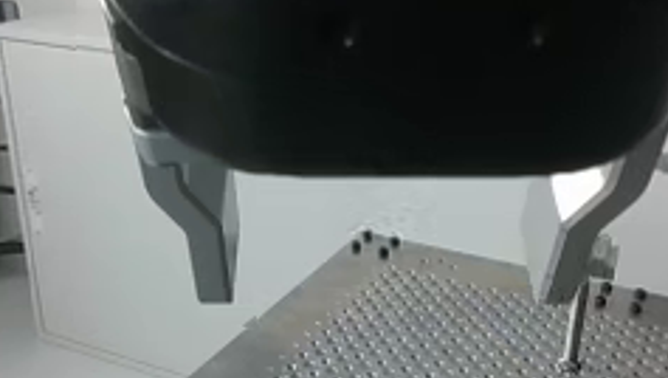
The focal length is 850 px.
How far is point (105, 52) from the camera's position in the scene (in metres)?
1.56

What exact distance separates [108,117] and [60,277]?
42.8 cm

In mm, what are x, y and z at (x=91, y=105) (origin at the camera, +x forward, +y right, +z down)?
(1609, -453, -155)

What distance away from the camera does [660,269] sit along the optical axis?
1211 mm

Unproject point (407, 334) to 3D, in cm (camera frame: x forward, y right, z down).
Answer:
(70.8, 6.1, 12.1)

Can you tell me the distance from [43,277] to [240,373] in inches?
52.12

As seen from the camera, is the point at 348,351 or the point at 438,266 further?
the point at 438,266

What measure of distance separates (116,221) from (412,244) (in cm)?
95.7

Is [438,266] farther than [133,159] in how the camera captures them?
No

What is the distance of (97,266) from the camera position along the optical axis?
1.76 m

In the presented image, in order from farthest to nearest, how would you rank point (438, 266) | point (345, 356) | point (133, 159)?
point (133, 159) > point (438, 266) > point (345, 356)

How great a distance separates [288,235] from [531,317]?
0.80 m

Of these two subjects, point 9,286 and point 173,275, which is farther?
point 9,286

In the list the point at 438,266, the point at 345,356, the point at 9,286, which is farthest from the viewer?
the point at 9,286

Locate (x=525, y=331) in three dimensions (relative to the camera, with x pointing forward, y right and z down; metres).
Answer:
(0.719, 0.162, 0.120)

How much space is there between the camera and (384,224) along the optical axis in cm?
139.9

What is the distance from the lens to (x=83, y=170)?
167.9 centimetres

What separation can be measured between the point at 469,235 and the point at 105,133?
2.374 feet

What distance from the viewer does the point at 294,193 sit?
4.793 ft

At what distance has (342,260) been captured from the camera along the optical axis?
834 millimetres

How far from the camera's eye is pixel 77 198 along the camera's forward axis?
171.5 centimetres

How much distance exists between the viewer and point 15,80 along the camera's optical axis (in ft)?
5.49

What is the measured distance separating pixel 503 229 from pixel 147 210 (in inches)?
27.51
